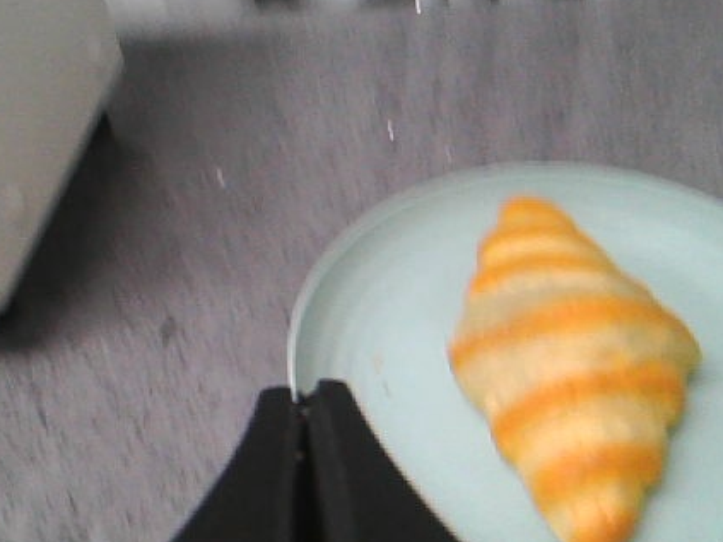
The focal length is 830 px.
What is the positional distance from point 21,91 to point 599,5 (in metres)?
0.35

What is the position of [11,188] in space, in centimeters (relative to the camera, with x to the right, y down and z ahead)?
(-14.4, -3.4, 33.6)

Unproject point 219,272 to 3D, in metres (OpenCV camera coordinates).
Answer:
(-0.065, 0.001, 0.383)

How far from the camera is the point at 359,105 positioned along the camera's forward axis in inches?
18.38

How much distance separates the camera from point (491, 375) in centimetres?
28.9

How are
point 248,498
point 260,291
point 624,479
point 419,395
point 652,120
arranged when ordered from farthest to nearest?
point 652,120 > point 260,291 > point 419,395 > point 624,479 > point 248,498

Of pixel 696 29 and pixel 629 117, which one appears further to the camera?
pixel 696 29

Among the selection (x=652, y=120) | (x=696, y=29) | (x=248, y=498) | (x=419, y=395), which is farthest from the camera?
(x=696, y=29)

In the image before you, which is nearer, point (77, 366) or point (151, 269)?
point (77, 366)

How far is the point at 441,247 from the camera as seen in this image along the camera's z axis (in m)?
0.37

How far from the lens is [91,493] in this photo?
31.0 centimetres

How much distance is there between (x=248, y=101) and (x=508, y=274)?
0.749 ft

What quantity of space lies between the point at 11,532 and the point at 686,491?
9.17 inches

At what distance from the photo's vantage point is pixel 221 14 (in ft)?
1.83

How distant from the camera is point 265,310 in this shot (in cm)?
36.5

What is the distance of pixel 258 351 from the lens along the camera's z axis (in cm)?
35.0

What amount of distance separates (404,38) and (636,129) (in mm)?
158

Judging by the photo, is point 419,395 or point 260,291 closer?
point 419,395

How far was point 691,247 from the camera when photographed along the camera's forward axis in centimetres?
35.3

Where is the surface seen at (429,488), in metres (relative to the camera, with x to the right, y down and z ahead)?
(0.023, 0.075, 0.297)

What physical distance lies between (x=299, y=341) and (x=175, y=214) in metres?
0.12

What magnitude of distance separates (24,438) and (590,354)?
21.5cm

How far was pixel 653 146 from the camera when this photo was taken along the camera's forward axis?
41.8 centimetres
